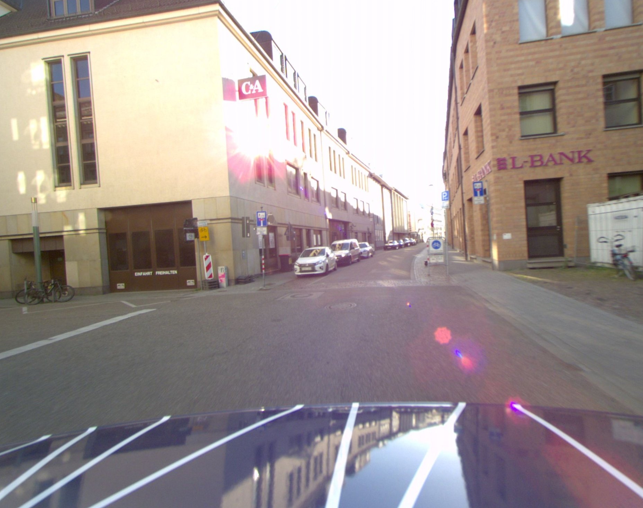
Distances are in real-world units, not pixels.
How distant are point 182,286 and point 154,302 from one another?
3040mm

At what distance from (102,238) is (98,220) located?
35.4 inches

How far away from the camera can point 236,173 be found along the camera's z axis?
1502 centimetres

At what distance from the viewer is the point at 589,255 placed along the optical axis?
10.9m

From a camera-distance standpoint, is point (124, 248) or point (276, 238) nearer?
point (124, 248)

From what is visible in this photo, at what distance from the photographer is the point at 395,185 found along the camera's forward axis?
226ft

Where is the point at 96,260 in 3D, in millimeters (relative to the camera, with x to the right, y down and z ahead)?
(-10435, 279, 16220)

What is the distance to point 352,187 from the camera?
38.2 metres

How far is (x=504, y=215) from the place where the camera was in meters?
11.7

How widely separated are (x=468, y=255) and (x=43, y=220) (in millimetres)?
23305

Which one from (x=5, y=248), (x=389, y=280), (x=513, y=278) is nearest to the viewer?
(x=513, y=278)

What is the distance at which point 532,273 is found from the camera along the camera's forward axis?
11.5 meters

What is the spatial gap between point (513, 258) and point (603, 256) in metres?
2.85

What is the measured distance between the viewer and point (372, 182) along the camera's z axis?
47180mm

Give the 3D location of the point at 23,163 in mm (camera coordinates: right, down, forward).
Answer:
(-14208, -4388, 16858)

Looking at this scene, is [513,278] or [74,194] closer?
[513,278]

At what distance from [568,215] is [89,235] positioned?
21.0 metres

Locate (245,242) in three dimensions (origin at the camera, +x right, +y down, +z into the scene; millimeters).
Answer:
(-3498, -586, 15551)

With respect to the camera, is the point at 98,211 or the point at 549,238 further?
the point at 98,211

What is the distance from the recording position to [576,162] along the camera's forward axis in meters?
10.8

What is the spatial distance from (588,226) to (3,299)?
26734 mm

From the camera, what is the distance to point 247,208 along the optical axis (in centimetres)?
1581

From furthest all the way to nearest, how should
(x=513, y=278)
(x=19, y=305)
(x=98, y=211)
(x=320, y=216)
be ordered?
1. (x=320, y=216)
2. (x=98, y=211)
3. (x=19, y=305)
4. (x=513, y=278)
